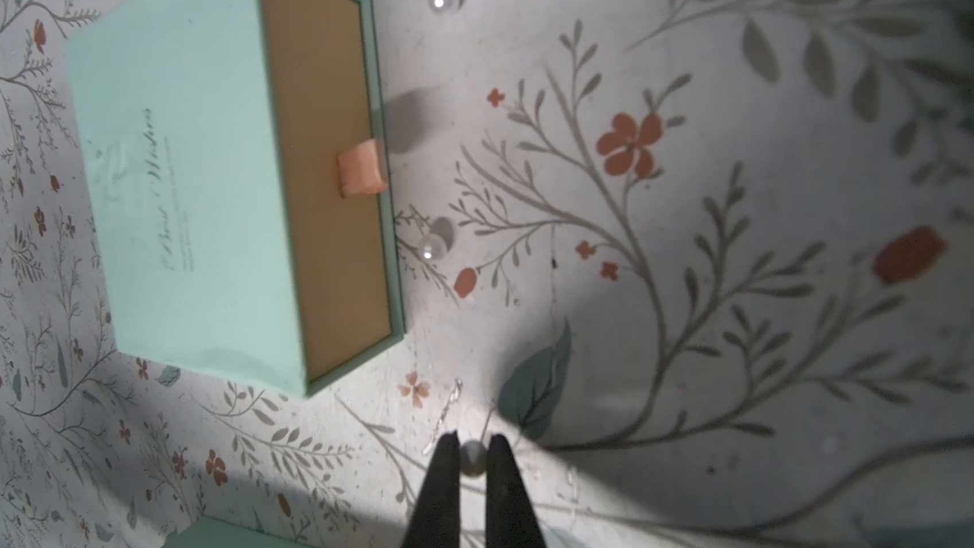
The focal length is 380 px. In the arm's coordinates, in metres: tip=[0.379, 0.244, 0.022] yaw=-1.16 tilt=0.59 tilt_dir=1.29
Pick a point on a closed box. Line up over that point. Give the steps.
Closed box: pixel (184, 168)
Where the gripper would land: (499, 433)
Error right in the image: about -0.068 m
Error up in the image: about 0.066 m
Image right, in the arm's axes = (cos(yaw), sin(yaw)) = (cos(-1.16), sin(-1.16)) = (0.399, -0.917)
Image up, in the arm's axes = (-sin(yaw), cos(yaw)) = (0.917, 0.399)
Move = error right * image right + error up * image up = -0.068 * (0.399, -0.917) + 0.066 * (0.917, 0.399) = (0.033, 0.089) m
Target = tip + move = (0.379, 0.244) + (0.033, 0.089) = (0.412, 0.333) m
Length of the move = sqrt(0.033^2 + 0.089^2) = 0.095 m
Already lined up (within 0.02 m)? 0.095 >= 0.02, so no
